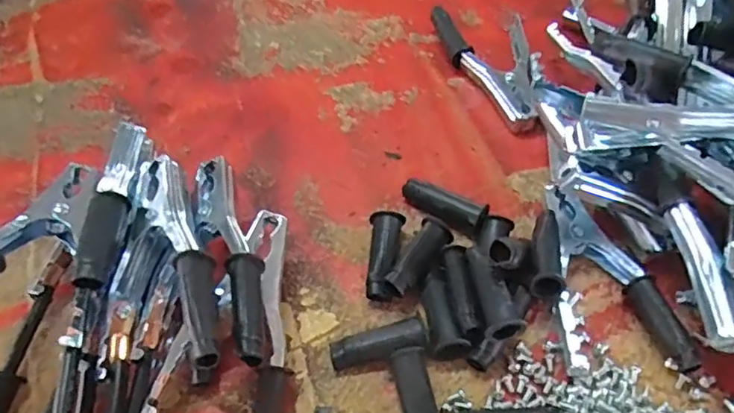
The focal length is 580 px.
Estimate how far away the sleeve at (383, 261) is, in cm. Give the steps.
Opposite edges: (389, 211), (375, 301)
Real span ≈ 6.3 cm
Apparent span = √((389 - 375)² + (301 - 211)²) = 91 px
Depth = focal length × real span / apparent span = 580 × 6.3 / 91 = 40.2 cm
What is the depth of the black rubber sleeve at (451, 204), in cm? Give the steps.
Opposite edges: (405, 182), (481, 224)
Real span ≈ 6.3 cm
Apparent span = √((481 - 405)² + (224 - 182)²) = 87 px
Depth = focal length × real span / apparent span = 580 × 6.3 / 87 = 42.0 cm
